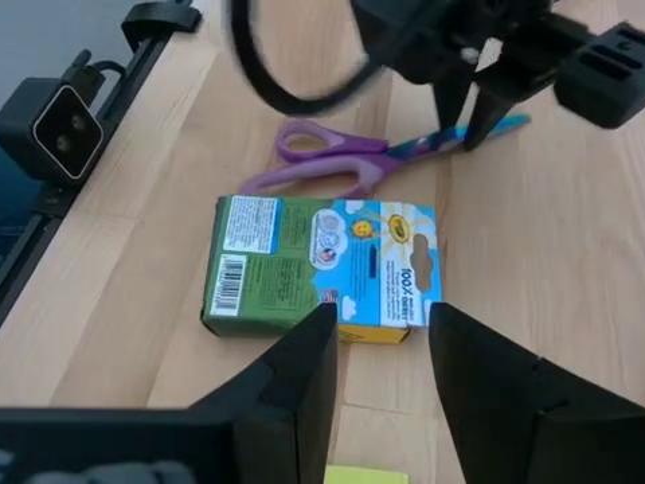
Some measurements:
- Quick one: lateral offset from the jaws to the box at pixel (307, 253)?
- Left: 0.03 m.
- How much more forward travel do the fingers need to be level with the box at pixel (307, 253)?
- About 0.11 m.
